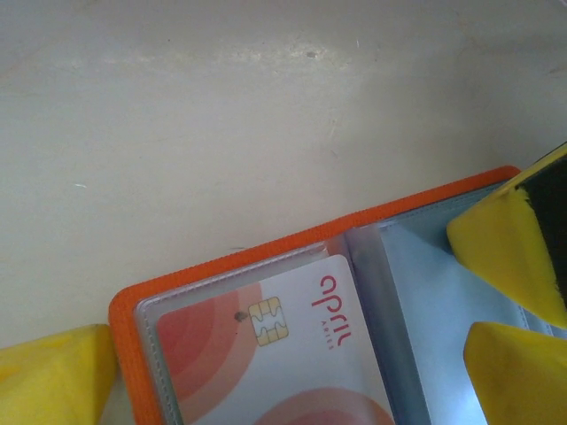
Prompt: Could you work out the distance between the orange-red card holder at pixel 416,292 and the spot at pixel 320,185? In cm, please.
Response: 4.6

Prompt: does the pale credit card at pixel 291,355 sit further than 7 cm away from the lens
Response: yep

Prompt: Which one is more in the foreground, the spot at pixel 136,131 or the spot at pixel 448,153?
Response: spot at pixel 136,131

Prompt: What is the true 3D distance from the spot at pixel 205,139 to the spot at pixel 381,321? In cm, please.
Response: 8.0

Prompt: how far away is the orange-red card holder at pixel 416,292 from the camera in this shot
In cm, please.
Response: 11.0

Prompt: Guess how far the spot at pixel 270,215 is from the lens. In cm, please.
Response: 11.3

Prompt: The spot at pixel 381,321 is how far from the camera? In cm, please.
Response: 10.8

